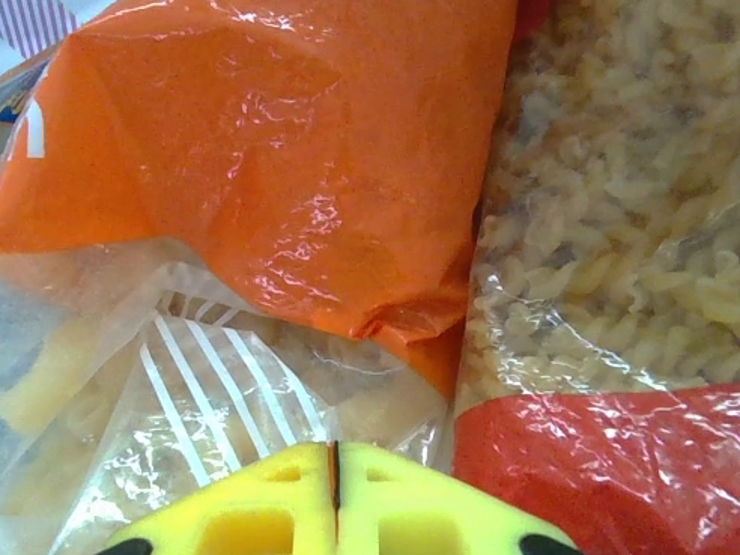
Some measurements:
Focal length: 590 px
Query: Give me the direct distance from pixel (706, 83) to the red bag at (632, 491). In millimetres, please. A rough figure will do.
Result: Close to 70 mm.
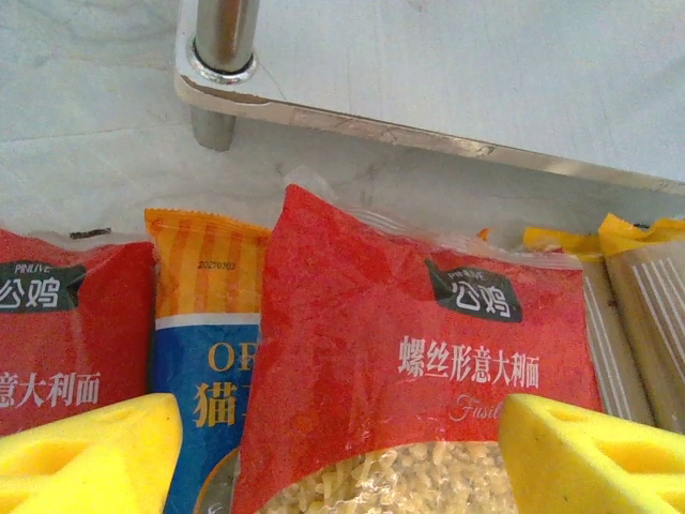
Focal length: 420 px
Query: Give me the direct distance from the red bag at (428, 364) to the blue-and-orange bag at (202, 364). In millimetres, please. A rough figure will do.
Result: Close to 90 mm.
